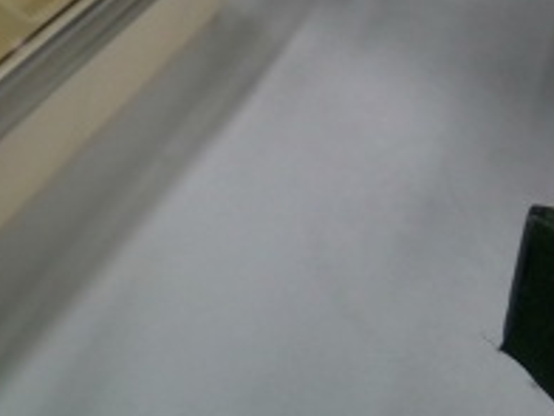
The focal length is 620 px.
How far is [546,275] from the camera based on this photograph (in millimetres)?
88

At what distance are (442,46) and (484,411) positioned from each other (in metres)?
0.16

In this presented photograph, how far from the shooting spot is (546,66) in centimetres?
31.2

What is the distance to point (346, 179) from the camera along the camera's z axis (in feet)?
0.80

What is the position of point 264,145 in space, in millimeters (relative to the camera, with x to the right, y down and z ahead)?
(-6, -24, 238)

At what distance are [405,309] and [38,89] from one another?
5.78 inches

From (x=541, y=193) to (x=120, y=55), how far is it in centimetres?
17.8

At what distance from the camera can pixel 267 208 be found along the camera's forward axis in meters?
0.23

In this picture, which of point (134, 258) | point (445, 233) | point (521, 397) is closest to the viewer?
point (134, 258)

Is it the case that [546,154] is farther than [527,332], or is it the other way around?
[546,154]

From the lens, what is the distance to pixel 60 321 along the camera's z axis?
180mm

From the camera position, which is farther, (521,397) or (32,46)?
(521,397)

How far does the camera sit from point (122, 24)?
14.9cm

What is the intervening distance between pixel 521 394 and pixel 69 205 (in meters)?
0.16

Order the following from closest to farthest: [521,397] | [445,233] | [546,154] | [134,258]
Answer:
[134,258] < [521,397] < [445,233] < [546,154]

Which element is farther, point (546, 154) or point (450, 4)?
point (450, 4)

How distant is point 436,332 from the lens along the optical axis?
0.732 ft

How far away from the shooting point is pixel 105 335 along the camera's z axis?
0.18 m

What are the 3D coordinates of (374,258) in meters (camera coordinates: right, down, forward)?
(0.033, 0.018, 0.229)

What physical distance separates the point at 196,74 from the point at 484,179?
122mm

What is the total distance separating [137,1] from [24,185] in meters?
0.07

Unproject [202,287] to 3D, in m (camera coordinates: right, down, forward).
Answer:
(-0.025, 0.026, 0.202)

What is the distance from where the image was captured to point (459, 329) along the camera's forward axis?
8.92 inches
